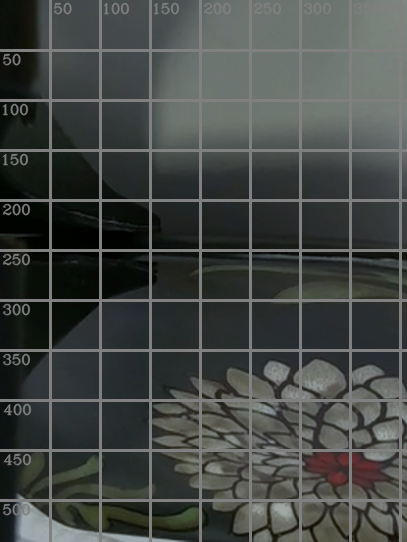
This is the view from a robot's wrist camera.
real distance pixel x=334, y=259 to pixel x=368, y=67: 39 millimetres.
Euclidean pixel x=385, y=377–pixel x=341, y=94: 73 millimetres.
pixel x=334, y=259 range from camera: 128 millimetres.
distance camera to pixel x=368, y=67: 123 millimetres.
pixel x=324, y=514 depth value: 196 millimetres.
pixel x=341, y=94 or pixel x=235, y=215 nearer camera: Pixel x=341, y=94.
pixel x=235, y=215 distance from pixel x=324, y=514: 103 millimetres.
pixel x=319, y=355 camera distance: 161 millimetres.
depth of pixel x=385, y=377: 159 millimetres.
